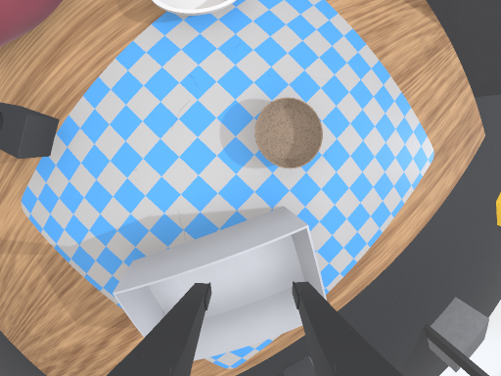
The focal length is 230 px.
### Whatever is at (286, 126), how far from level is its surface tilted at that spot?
approximately 0 deg

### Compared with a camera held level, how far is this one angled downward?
approximately 77 deg

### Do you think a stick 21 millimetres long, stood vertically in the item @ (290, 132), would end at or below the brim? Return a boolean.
false

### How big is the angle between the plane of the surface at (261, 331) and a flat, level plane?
approximately 90 deg

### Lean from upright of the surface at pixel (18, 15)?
approximately 30 deg

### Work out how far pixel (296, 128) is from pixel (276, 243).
approximately 97 millimetres

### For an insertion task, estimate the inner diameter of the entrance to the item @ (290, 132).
approximately 52 millimetres

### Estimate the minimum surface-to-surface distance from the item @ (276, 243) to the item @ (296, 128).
approximately 32 millimetres

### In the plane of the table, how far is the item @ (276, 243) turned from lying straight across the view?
approximately 19 deg

